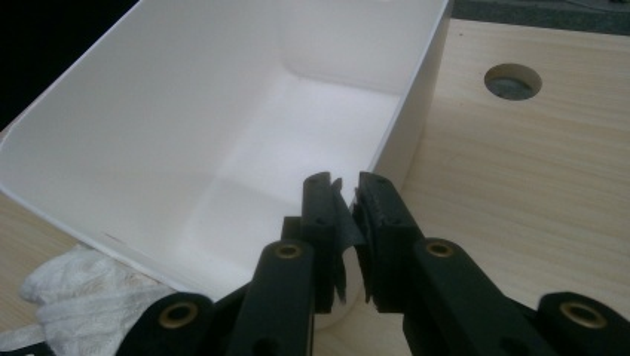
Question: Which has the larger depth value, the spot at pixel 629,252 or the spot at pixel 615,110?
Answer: spot at pixel 615,110

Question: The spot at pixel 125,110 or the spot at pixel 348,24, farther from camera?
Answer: spot at pixel 348,24

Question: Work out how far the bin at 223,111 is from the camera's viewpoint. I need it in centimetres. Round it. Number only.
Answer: 30

